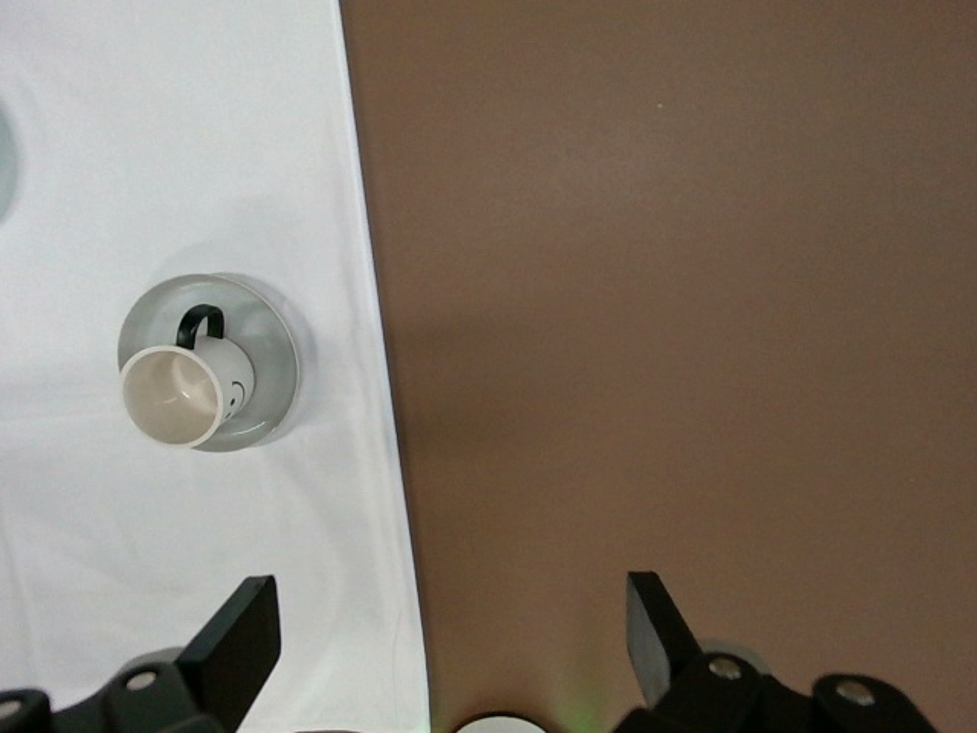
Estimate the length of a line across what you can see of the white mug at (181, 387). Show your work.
Actual size ≈ 11.3 cm
Opposite edges: (136, 425), (235, 343)
Size in the image = sqrt((235 - 136)^2 + (425 - 343)^2) = 129 px
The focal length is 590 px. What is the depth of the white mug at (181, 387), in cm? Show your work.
Depth = focal length * actual size / size in the image = 590 * 11.3 / 129 = 51.7 cm
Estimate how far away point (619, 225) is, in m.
0.56
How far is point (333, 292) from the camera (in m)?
0.58
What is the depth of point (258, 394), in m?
0.60
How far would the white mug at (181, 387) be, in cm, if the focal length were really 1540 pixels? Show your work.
Depth = focal length * actual size / size in the image = 1540 * 11.3 / 129 = 134.9 cm
